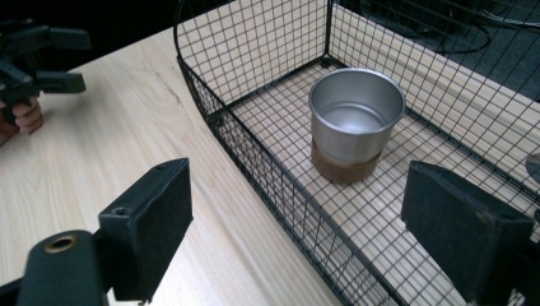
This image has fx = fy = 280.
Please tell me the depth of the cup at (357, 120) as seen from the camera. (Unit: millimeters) 266 mm.
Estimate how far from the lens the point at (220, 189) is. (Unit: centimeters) 29.9 cm.
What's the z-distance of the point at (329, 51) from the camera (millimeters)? 408 mm.
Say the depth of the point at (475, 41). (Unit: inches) 55.6 in.
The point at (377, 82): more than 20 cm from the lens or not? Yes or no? Yes.
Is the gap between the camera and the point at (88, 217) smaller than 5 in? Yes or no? No.
